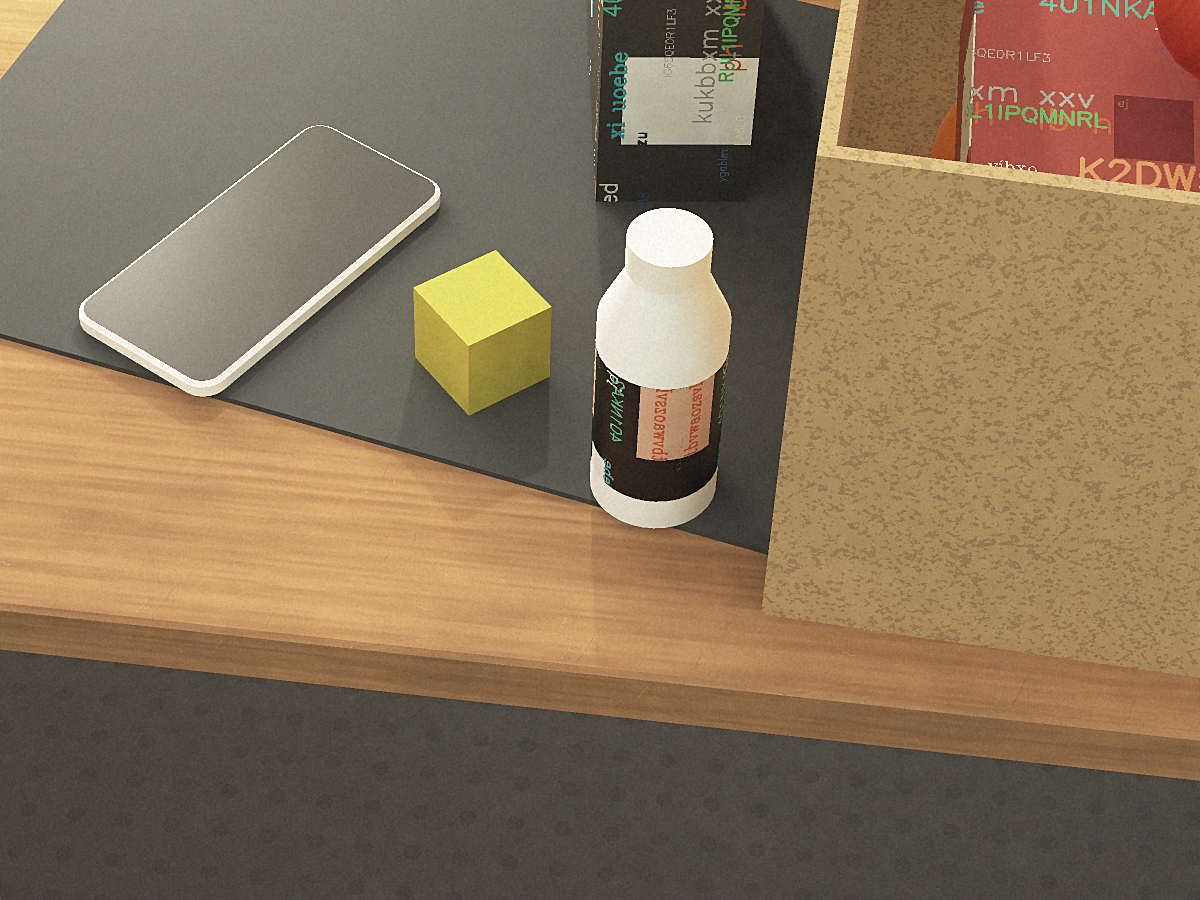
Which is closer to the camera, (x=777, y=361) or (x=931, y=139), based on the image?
(x=777, y=361)

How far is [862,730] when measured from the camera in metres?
0.948

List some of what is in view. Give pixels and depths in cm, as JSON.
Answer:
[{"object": "phone", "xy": [259, 260], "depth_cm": 106.3}, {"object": "cube", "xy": [482, 332], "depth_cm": 99.7}]

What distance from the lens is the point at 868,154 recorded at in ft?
2.626

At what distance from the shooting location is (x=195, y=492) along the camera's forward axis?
0.992m

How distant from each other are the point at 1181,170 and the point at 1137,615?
16.5 centimetres

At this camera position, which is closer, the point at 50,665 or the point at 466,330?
the point at 466,330

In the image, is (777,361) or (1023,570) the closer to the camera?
(1023,570)

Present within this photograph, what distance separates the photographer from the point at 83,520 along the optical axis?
98.1cm

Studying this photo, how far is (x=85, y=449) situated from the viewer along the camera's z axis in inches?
39.58

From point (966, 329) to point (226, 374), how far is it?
31.7cm

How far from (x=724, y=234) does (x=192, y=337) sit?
8.86 inches

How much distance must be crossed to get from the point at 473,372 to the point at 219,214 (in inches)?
5.85

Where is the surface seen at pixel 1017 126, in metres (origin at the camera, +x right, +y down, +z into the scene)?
(0.154, -0.119, 0.971)

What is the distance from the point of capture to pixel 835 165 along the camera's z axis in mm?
801

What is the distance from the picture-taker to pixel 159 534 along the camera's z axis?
0.977 metres

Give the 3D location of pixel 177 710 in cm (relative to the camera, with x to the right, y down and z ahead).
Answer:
(-30.1, 18.5, 187.4)

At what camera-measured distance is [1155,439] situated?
2.834 ft
